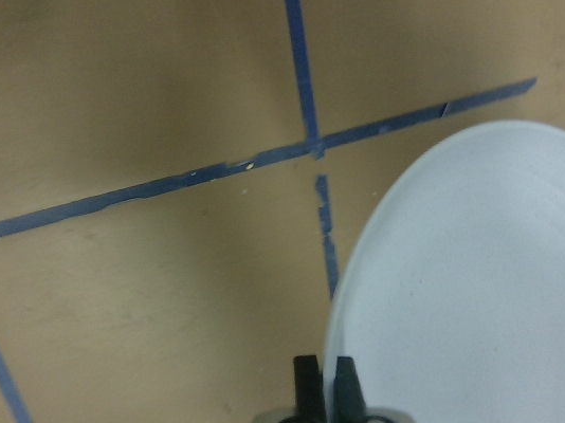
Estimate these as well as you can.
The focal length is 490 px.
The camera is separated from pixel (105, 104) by 294 mm.
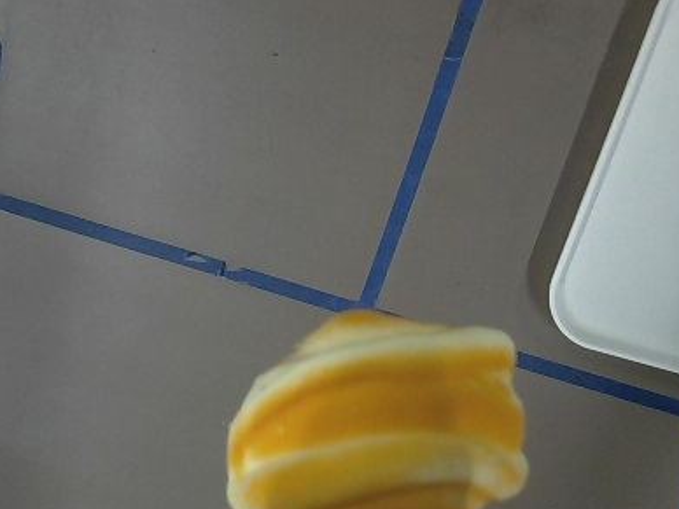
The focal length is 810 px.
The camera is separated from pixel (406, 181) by 464 mm.
